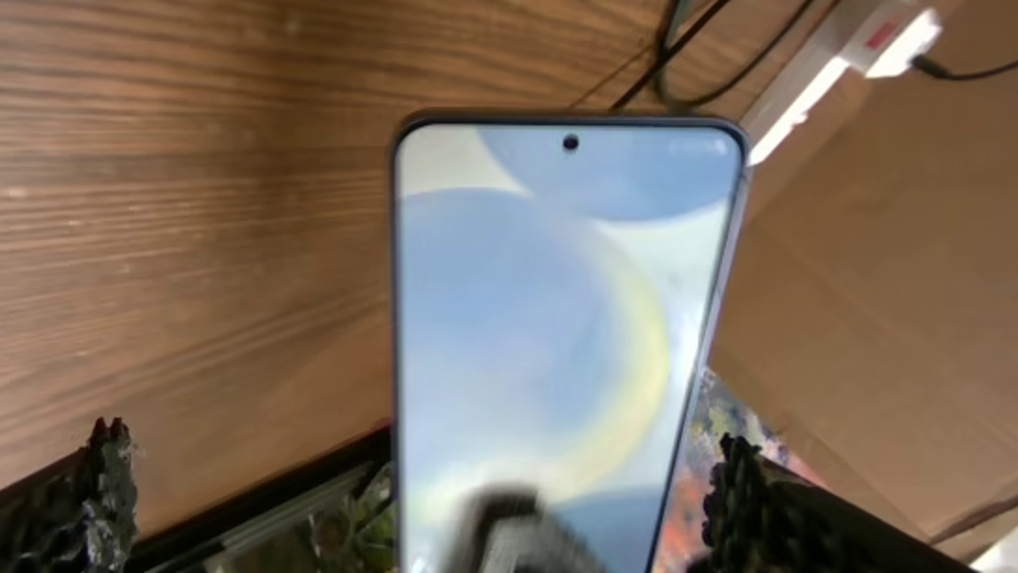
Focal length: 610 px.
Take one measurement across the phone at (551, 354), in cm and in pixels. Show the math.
Actual size ≈ 7.4 cm
Edges: (395, 353), (704, 356)
Size in the image = √((704 − 395)² + (356 − 353)²) = 309 px
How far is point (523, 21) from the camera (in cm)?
23.1
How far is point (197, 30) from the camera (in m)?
0.155
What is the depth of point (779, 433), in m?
0.900
